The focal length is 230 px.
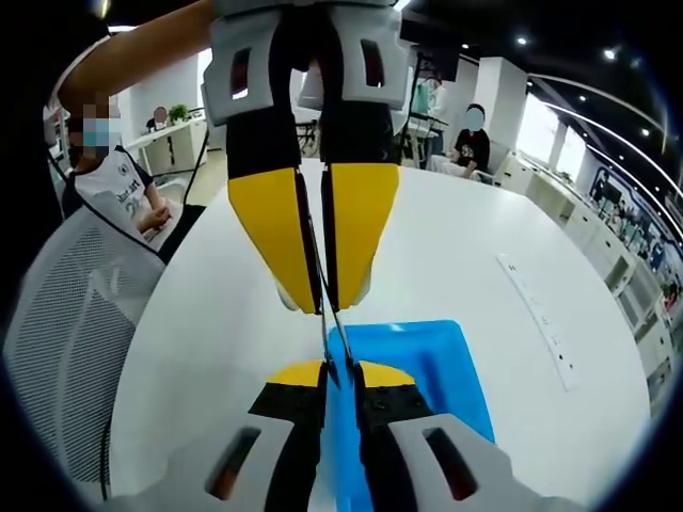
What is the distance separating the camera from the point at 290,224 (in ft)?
0.211

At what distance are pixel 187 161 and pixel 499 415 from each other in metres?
3.770

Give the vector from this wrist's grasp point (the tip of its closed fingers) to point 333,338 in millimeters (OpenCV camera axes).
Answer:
(-12, -1, 44)

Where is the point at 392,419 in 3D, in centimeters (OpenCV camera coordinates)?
(1.6, 5.2, 5.9)

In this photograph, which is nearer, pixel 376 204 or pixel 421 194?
pixel 376 204

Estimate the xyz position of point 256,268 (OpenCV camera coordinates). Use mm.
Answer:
(-117, 10, 287)

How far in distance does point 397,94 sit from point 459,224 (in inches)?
17.36

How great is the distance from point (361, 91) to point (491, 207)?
65.7cm

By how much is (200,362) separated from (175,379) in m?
0.036

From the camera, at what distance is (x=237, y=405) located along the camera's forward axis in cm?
15.6

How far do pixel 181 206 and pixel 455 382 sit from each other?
3.357 ft

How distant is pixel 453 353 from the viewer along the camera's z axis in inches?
7.09

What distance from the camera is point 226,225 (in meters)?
0.354

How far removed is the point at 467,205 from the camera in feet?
1.732

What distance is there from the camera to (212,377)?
171 mm

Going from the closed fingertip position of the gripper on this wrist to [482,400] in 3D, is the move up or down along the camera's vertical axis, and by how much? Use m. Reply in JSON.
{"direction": "down", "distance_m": 0.050}

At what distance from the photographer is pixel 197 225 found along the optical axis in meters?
0.348

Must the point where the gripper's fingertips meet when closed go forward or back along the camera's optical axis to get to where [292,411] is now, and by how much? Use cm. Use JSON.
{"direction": "back", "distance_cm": 6.2}

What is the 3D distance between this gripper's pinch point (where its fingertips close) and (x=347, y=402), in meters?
0.079

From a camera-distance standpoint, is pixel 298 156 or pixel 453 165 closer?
pixel 298 156

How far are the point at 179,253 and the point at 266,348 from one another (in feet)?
0.735

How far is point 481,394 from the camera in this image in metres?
0.133

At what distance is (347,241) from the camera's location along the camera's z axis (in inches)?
2.70

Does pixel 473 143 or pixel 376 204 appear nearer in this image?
pixel 376 204

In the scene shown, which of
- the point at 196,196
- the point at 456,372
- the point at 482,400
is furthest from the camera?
the point at 196,196

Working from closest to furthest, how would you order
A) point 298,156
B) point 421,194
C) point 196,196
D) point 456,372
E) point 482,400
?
point 298,156 → point 482,400 → point 456,372 → point 421,194 → point 196,196

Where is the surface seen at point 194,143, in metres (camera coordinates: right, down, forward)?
(-2.140, -1.684, 2.396)
